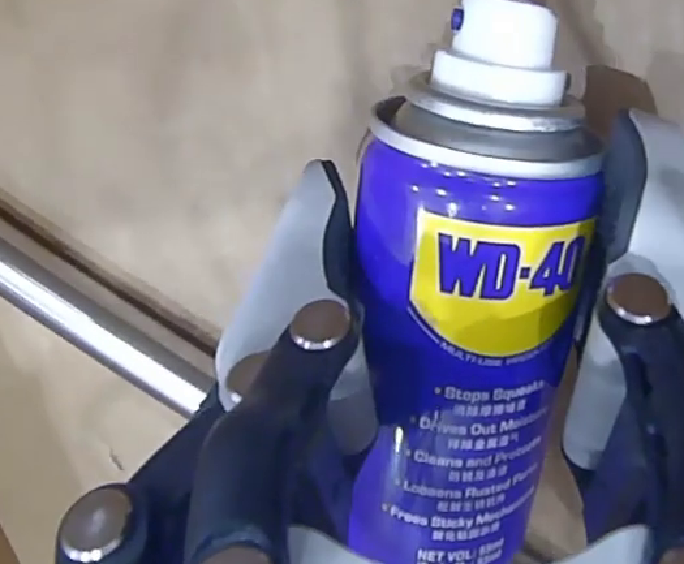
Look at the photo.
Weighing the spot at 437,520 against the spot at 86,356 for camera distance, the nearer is the spot at 437,520.
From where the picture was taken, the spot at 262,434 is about 3.2 in away.
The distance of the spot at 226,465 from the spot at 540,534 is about 5.1 in.
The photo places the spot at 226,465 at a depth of 3.2 in.
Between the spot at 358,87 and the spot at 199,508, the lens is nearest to the spot at 199,508.
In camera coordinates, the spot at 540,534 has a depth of 7.1 in.
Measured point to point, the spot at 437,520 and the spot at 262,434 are 1.8 in apart.
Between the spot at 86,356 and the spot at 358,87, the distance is 4.6 in.
